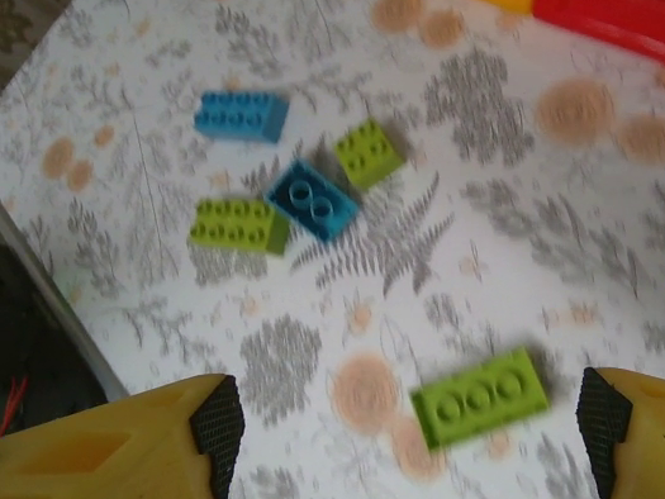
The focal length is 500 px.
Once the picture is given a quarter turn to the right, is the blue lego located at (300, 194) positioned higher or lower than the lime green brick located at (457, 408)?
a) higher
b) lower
a)

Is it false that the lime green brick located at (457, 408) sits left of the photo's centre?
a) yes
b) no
a)

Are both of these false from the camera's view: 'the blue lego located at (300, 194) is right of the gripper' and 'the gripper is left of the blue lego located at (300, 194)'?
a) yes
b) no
a)

